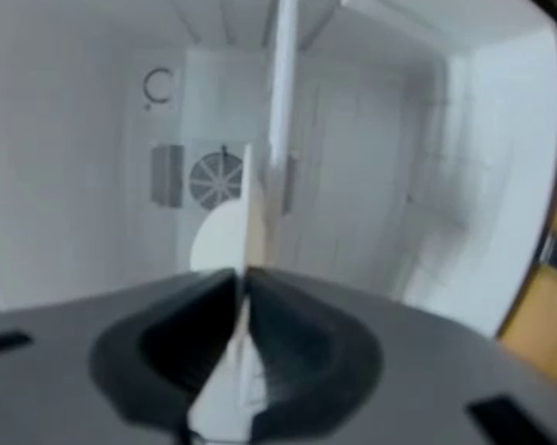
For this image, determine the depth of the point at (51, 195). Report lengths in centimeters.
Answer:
about 14.3 centimeters
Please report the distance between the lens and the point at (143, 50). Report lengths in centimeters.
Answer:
about 20.2 centimeters
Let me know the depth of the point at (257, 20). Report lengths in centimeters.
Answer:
about 15.0 centimeters
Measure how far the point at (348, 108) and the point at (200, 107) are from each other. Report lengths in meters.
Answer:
about 0.190 meters
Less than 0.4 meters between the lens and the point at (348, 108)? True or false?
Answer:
true
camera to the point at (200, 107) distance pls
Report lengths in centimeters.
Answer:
about 24.7 centimeters
